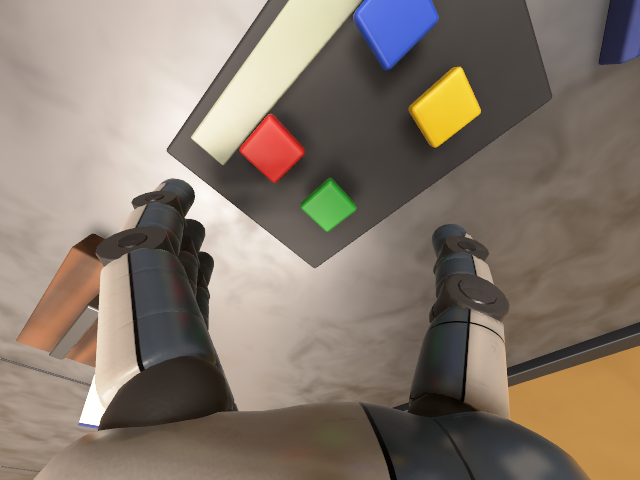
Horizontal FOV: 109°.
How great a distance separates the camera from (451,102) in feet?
0.365

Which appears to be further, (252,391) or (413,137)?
(252,391)

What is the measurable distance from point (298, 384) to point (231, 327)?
0.164 m

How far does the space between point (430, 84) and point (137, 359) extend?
0.517ft

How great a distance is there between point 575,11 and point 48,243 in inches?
15.79

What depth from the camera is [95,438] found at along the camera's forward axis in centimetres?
3.0

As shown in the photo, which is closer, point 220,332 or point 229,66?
point 229,66

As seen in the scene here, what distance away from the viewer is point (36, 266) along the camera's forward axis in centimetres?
21.4

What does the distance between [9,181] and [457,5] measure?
0.996 feet

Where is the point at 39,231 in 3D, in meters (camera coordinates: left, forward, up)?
(0.236, 0.193, 0.007)

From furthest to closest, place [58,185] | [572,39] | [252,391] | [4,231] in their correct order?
[252,391]
[4,231]
[58,185]
[572,39]

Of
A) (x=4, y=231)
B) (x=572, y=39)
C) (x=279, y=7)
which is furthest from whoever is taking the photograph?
(x=4, y=231)

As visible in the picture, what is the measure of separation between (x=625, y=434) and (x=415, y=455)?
6.459ft

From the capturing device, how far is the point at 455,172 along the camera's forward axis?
17.2 cm

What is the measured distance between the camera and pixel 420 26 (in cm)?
9.5

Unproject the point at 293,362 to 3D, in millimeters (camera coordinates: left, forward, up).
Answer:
(37, 320, -171)

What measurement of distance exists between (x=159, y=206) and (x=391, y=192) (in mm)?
129

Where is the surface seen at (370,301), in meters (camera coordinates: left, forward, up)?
(-0.055, 0.251, -0.067)

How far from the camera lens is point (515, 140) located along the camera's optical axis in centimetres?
16.0

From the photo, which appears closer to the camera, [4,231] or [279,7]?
[279,7]

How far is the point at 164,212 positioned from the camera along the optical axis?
87mm

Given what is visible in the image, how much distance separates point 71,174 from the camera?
0.167 meters

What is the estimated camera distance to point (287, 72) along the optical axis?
114 mm
